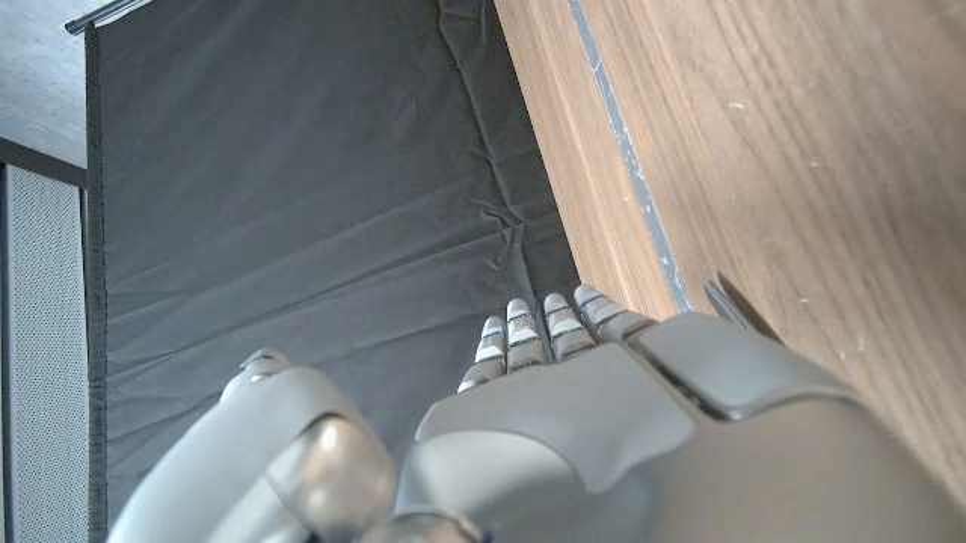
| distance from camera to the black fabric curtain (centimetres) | 59.2 |
